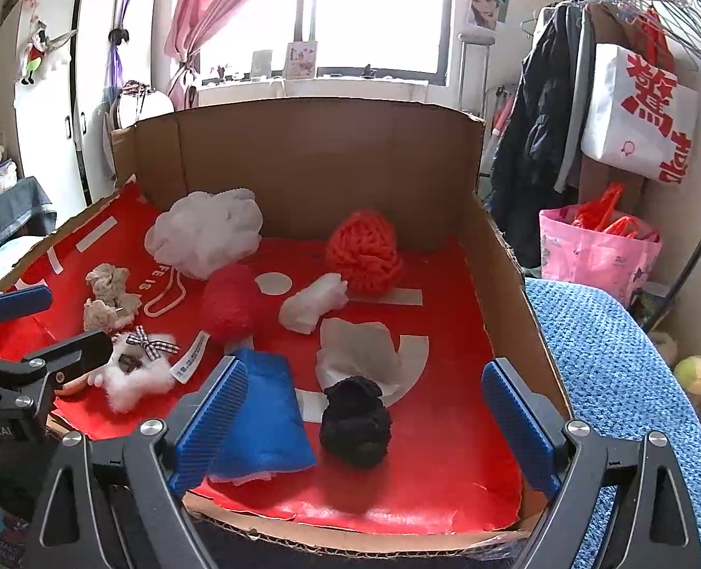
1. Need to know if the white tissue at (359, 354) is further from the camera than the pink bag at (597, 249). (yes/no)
No
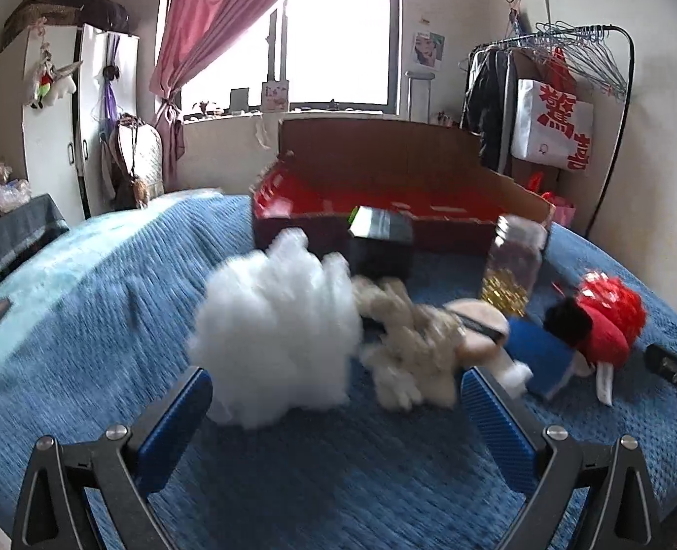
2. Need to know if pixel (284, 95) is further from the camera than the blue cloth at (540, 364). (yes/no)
Yes
